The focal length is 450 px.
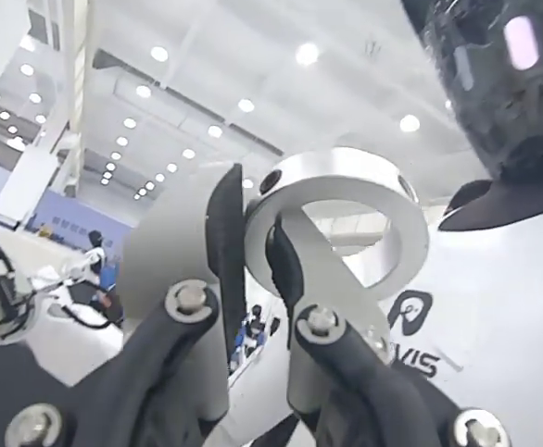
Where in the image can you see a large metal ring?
(336, 171)

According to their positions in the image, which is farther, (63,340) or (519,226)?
(63,340)

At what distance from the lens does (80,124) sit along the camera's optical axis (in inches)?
310.91

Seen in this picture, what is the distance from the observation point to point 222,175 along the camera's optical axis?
115mm

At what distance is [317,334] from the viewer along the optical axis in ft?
0.285

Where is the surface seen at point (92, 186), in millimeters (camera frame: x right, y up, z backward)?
(-3314, 684, -8051)

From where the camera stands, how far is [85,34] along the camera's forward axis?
23.270ft

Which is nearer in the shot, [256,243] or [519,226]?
[256,243]

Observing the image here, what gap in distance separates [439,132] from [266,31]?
10.149 ft

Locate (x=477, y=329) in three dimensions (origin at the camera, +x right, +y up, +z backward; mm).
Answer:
(109, -56, -238)

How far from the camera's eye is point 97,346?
22.19 inches

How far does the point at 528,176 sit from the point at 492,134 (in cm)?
4.2

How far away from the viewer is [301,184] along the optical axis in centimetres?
12.1

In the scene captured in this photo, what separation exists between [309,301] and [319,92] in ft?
23.507

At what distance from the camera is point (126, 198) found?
8319 mm

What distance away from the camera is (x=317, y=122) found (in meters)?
7.600

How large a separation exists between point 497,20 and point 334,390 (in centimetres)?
33.1

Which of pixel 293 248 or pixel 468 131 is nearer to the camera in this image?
pixel 293 248
